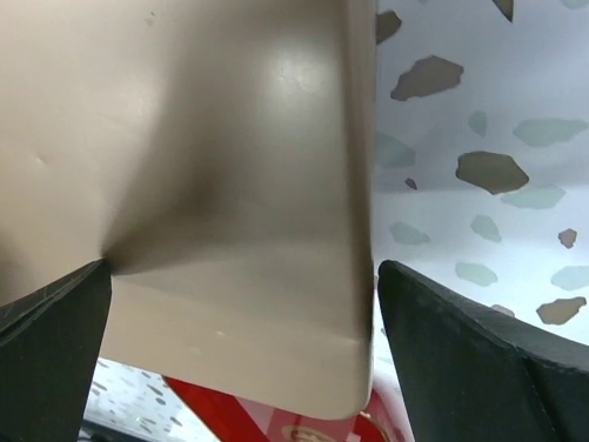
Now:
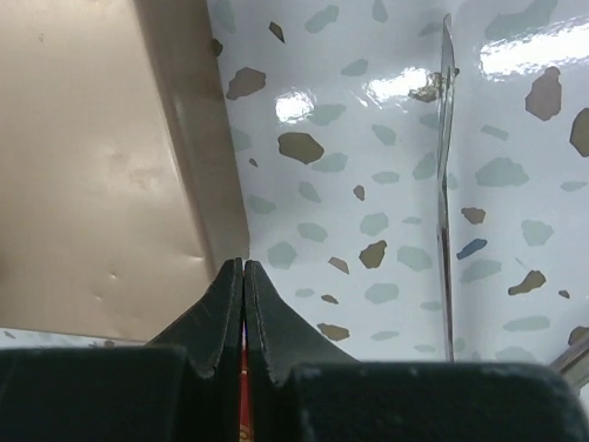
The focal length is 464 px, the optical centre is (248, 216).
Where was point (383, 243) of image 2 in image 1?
[581, 301]
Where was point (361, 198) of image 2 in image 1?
[568, 244]
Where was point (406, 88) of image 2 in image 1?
out of view
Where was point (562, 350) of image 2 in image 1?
out of view
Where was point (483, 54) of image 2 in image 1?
out of view
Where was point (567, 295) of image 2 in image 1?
out of view
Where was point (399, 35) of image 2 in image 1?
out of view
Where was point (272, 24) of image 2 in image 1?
out of view
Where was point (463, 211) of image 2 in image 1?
out of view
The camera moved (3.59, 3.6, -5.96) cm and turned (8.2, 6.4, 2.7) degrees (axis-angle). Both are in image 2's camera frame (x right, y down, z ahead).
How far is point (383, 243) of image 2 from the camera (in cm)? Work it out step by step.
In image 1: (581, 301)
Lens distortion: too large to triangulate
Depth by eye ≈ 23.2 cm
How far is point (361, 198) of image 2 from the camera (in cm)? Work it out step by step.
In image 1: (568, 244)
Lens distortion: small
Corrected for the turn = (568, 244) rotated by (-8.2, -6.4, -2.7) degrees = (503, 294)
Parallax in x = 503 - 361 = 142 px
Pixels from centre = 503 - 248 = 255 px
Depth = (focal length × move right - pixels from centre × move ahead) / parallax = (464 × 3.59 - 255 × (-5.96)) / 142 = (1665.76 - (-1519.8)) / 142 = 3185.56 / 142 = 22.4 cm
